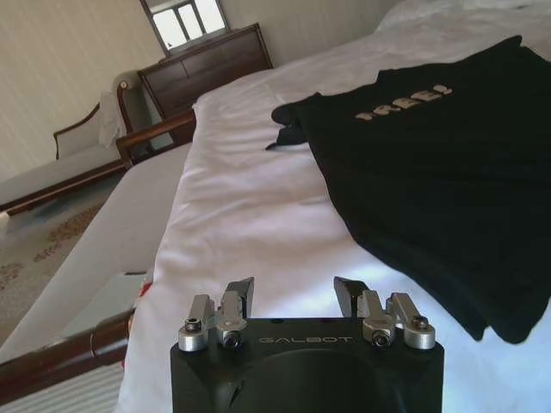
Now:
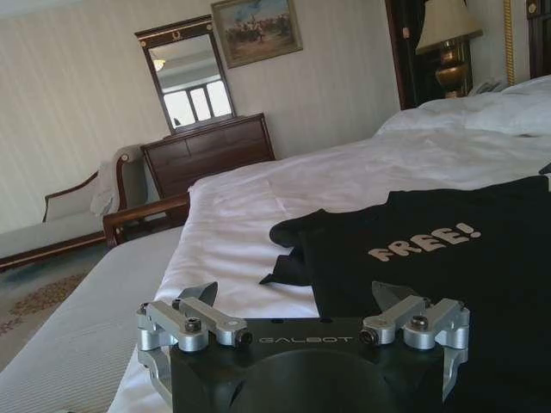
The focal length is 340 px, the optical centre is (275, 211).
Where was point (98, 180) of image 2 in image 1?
[101, 111]
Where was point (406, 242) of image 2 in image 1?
[389, 105]
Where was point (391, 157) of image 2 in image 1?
[385, 46]
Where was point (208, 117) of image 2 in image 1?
[200, 34]
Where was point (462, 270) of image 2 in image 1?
[429, 113]
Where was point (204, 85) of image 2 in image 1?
[192, 1]
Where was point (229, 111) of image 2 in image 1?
[222, 25]
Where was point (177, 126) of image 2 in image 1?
[171, 47]
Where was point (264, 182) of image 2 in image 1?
[265, 86]
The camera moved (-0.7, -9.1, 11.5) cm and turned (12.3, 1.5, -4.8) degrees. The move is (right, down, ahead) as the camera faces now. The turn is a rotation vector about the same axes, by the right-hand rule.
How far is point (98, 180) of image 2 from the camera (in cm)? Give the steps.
Match in image 1: (101, 111)
Lens distortion: small
Corrected for the turn = (101, 111) rotated by (-12.3, -1.5, 4.8) degrees = (103, 172)
Disparity in y = 172 - 180 = -8 px, too small to triangulate
Estimated depth ~ 328.1 cm
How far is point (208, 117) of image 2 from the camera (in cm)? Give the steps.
Match in image 1: (200, 34)
Lens distortion: small
Corrected for the turn = (200, 34) rotated by (-12.3, -1.5, 4.8) degrees = (208, 113)
Disparity in y = 113 - 117 = -4 px, too small to triangulate
Estimated depth ~ 349.9 cm
